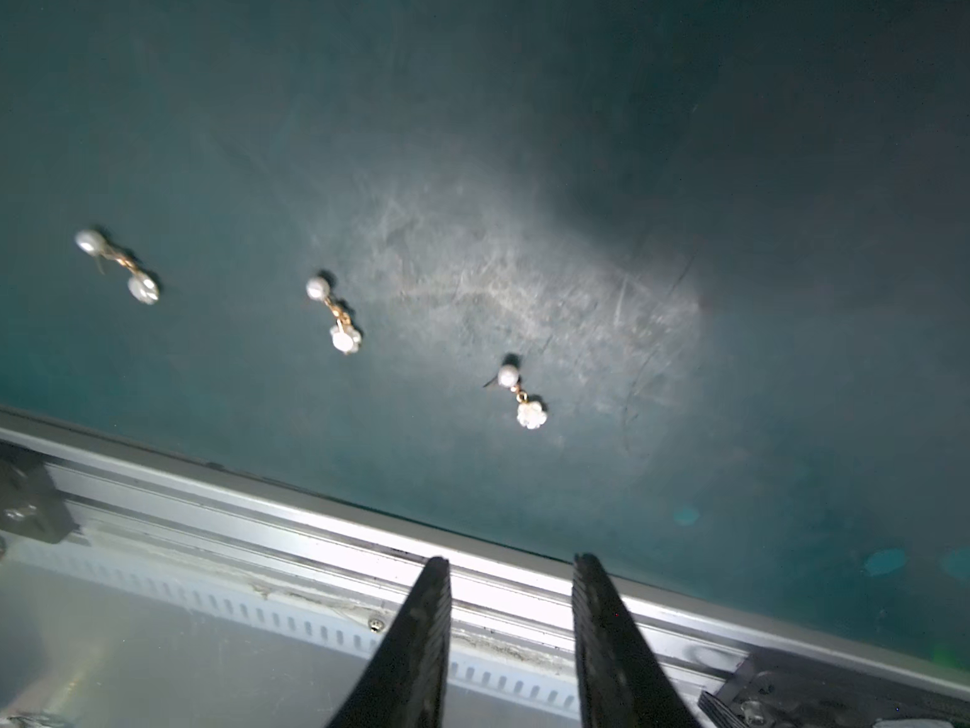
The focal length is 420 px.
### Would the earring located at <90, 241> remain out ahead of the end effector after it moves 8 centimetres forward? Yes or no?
Yes

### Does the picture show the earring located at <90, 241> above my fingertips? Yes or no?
Yes.

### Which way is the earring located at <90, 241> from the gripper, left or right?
Confirmed: left.

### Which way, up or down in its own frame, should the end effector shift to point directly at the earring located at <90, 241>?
It's up in the gripper's frame.

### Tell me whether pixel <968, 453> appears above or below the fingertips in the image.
In the image, pixel <968, 453> is above the fingertips.

